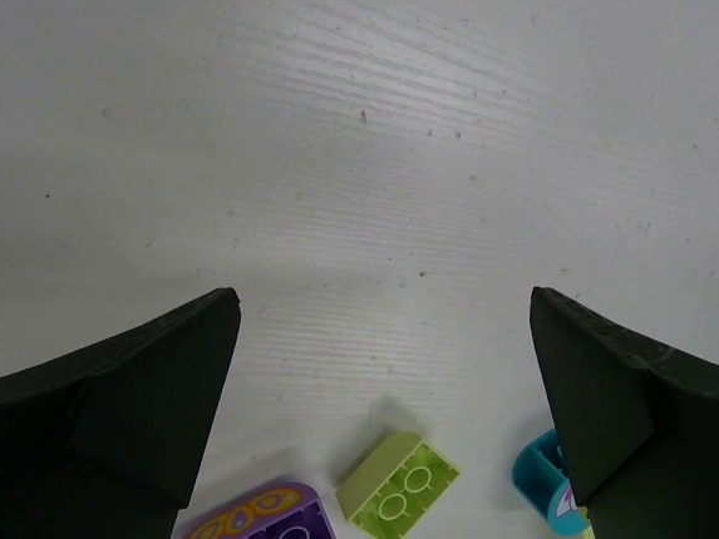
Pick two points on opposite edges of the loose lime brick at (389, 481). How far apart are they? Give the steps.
Real size ≈ 3.7 cm
Edge pixels: (363, 458), (424, 513)
Size in pixels = √((424 − 363)² + (513 − 458)²) = 82 px
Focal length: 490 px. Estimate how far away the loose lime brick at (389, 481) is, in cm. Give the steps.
Depth = focal length × real size ÷ size in pixels = 490 × 3.7 ÷ 82 = 22.1 cm
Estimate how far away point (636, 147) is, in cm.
25.2
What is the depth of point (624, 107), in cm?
24.3
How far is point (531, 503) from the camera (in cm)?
26.1
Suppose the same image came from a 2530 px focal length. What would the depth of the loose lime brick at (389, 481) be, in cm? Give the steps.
Depth = focal length × real size ÷ size in pixels = 2530 × 3.7 ÷ 82 = 114.2 cm
